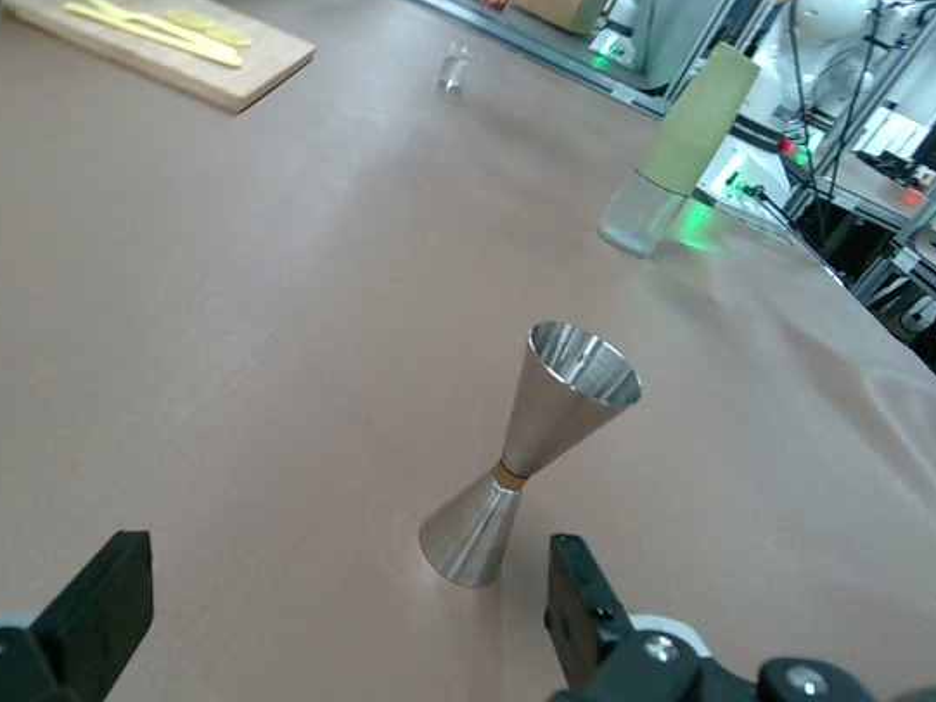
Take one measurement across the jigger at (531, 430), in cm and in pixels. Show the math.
Actual size ≈ 12.6 cm
Edge pixels: (426, 561), (604, 340)
Size in pixels = √((604 − 426)² + (561 − 340)²) = 284 px
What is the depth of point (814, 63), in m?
1.083
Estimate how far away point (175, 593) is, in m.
0.239
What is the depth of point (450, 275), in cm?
54.2
